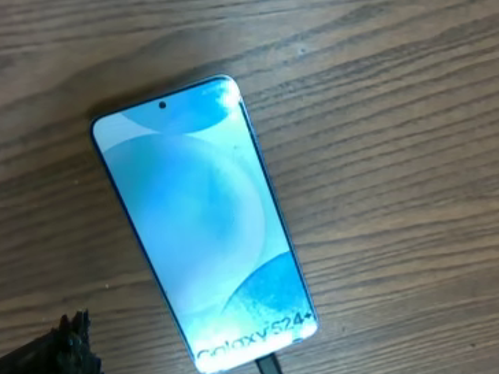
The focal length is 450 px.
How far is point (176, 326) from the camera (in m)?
0.256
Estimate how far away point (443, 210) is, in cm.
27.6
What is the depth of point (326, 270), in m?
0.269
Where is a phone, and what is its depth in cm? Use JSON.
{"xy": [176, 143], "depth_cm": 22.4}
